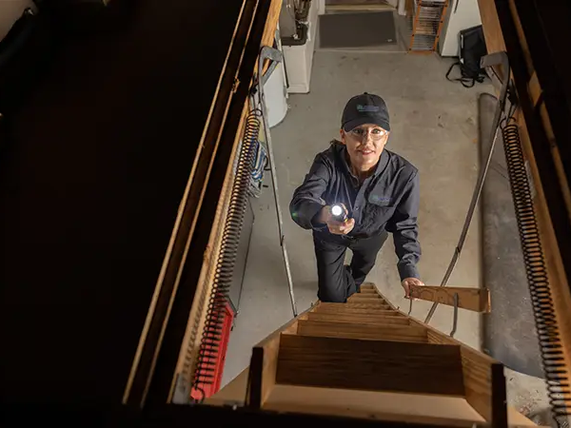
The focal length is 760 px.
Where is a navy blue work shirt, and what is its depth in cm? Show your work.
Pixel: (364, 201)
Edges: (306, 174), (417, 233)
Span in the image = sqrt((417 - 306)^2 + (233 - 174)^2) = 126 px
Actual span ≈ 45.5 cm
Distance = focal length * actual span / span in the image = 760 * 45.5 / 126 = 274.4 cm
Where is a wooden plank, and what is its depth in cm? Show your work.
Pixel: (370, 366)
Edges: (277, 359), (463, 371)
Span in the image = sqrt((463 - 277)^2 + (371 - 359)^2) = 186 px
Actual span ≈ 33.4 cm
Distance = focal length * actual span / span in the image = 760 * 33.4 / 186 = 136.5 cm
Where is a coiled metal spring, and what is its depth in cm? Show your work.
Pixel: (224, 267)
Edges: (199, 399), (256, 109)
Span in the image = sqrt((256 - 199)^2 + (399 - 109)^2) = 296 px
Actual span ≈ 55.8 cm
Distance = focal length * actual span / span in the image = 760 * 55.8 / 296 = 143.3 cm
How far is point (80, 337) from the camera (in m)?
1.13
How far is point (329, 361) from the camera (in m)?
1.39
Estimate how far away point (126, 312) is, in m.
1.15
